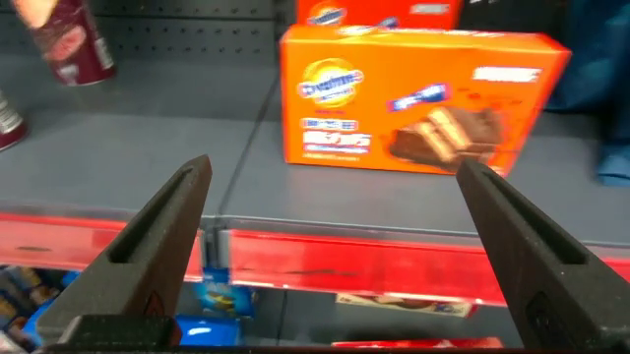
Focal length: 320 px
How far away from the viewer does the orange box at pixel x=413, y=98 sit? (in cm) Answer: 24 cm
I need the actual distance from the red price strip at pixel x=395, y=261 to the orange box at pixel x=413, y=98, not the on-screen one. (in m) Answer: 0.12 m
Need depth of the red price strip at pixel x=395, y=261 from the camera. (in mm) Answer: 227 mm
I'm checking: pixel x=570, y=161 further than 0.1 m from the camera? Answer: yes
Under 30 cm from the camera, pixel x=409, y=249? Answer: yes
